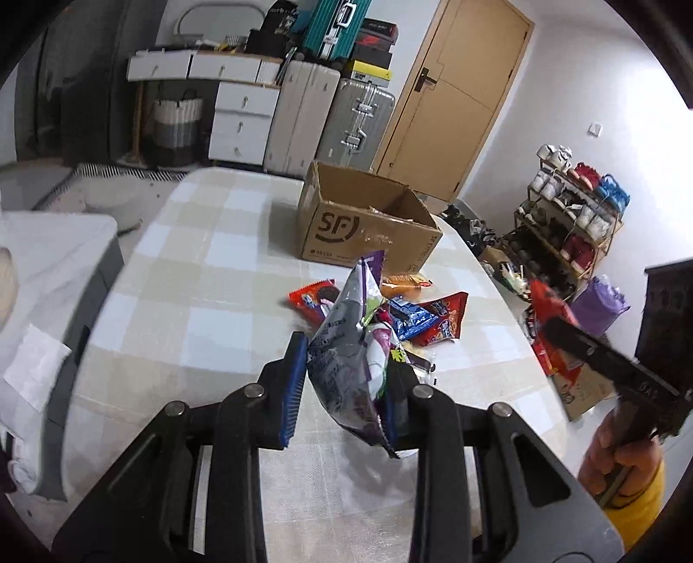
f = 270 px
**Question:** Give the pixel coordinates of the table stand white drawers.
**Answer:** (242, 117)

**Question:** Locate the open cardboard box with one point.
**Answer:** (364, 225)

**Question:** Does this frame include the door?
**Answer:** yes

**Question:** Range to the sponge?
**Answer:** This photo doesn't show any sponge.

